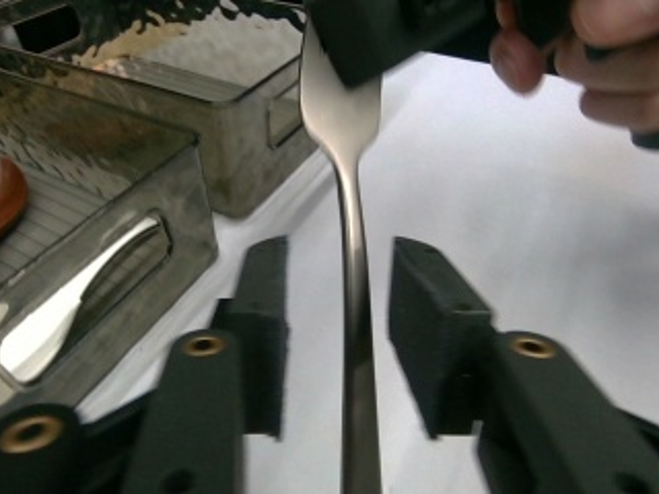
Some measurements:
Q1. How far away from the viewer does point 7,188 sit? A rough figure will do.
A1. It's 25 centimetres away.

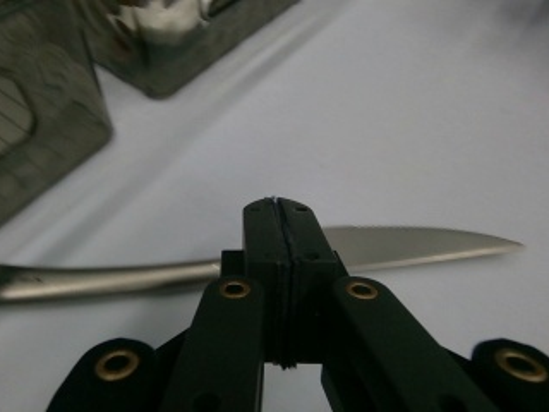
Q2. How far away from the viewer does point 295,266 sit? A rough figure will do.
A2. It's 8 centimetres away.

